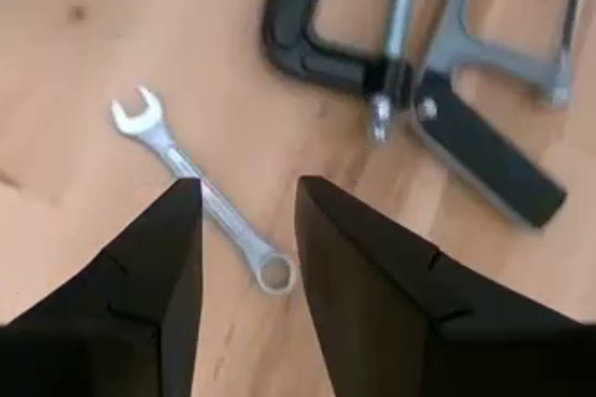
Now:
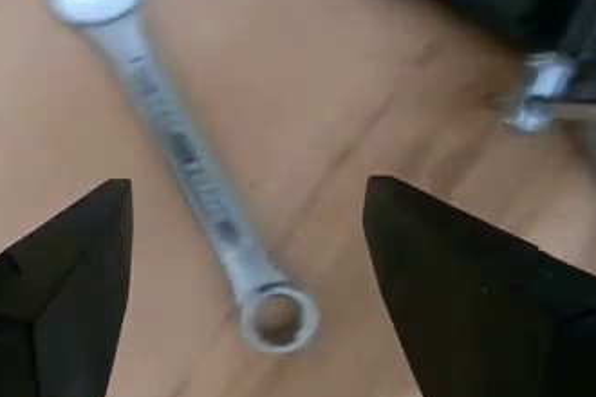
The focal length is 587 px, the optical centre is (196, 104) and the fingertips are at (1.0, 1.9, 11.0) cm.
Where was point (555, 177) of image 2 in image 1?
[413, 162]
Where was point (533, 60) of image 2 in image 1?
[373, 102]
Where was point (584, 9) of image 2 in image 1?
[390, 73]
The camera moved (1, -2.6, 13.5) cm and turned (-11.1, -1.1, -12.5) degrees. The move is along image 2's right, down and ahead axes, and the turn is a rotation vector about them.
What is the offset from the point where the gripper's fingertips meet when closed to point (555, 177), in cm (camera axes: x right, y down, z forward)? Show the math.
Match in image 1: (413, 162)
Lens distortion: small
With the camera's turn undone = (413, 162) rotated by (11.1, 1.1, 12.5) degrees = (419, 96)
Disparity in x = 419 − 555 = -136 px
Pixels from centre = 419 − 196 = 223 px
Depth = (focal length × move right − pixels from centre × move ahead) / disparity = (587 × 1 − 223 × 13.5) / (-136) = (587 − 3010.5) / (-136) = -2423.5 / (-136) = 17.8 cm
Right of the camera = (x − centre x) × depth / focal length = (555 − 196) × 17.8 / 587 = 10.9 cm
Down from the camera = (y − centre y) × depth / focal length = (177 − 104) × 17.8 / 587 = 2.2 cm
From the fingertips = (right, down, depth) − fingertips = (10.9, 2.2, 17.8) − (1.0, 1.9, 11.0) = (9.9, 0.3, 6.8) cm
Would the fingertips close on that exact spot? no
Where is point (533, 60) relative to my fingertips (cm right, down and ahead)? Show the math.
Match in image 1: (373, 102)
Lens distortion: small
With the camera's turn undone = (373, 102) rotated by (11.1, 1.1, 12.5) degrees = (396, 28)
Disparity in x = 396 − 533 = -137 px
Pixels from centre = 396 − 196 = 200 px
Depth = (focal length × move right − pixels from centre × move ahead) / disparity = (587 × 1 − 200 × 13.5) / (-137) = (587 − 2700) / (-137) = -2113 / (-137) = 15.4 cm
Right of the camera = (x − centre x) × depth / focal length = (533 − 196) × 15.4 / 587 = 8.8 cm
Down from the camera = (y − centre y) × depth / focal length = (60 − 104) × 15.4 / 587 = -1.2 cm
From the fingertips = (right, down, depth) − fingertips = (8.8, -1.2, 15.4) − (1.0, 1.9, 11.0) = (7.8, -3.1, 4.4) cm
Would the fingertips close on that exact spot? no
